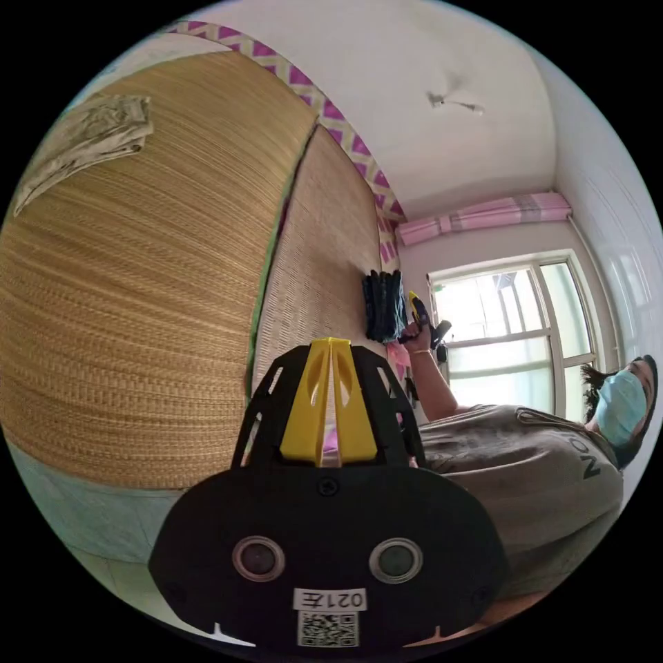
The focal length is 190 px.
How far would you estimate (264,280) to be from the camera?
45.7cm

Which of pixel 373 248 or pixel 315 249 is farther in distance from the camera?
pixel 373 248

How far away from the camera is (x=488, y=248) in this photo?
138.6cm

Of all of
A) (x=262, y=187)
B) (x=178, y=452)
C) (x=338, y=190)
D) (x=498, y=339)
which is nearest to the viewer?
(x=178, y=452)

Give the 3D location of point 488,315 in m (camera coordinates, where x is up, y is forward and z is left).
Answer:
(0.196, 1.449, -1.428)

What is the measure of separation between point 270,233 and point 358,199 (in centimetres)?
103.0

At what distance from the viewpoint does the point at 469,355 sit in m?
1.50

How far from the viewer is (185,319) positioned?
0.29 m

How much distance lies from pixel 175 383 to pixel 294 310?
13.92 inches

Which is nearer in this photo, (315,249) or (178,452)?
(178,452)

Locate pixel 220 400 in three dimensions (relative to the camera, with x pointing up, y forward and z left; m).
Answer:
(-0.122, 0.331, 0.218)

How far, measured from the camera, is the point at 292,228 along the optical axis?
22.31 inches

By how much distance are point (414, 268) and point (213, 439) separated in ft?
6.67

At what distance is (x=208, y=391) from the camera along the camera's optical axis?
31.1 centimetres

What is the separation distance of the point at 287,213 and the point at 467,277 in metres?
1.77

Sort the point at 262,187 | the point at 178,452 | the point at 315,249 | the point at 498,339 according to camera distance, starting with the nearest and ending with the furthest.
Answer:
the point at 178,452 < the point at 262,187 < the point at 315,249 < the point at 498,339

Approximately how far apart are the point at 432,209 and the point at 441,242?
41.5cm

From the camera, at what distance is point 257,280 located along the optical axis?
0.44 meters

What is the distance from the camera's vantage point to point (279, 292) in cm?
49.3

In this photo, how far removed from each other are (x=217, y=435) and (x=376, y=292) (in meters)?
0.88

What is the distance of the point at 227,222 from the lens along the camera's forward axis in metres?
0.37

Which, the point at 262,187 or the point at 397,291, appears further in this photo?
the point at 397,291

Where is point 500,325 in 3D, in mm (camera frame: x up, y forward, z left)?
(105, 1370, -1506)
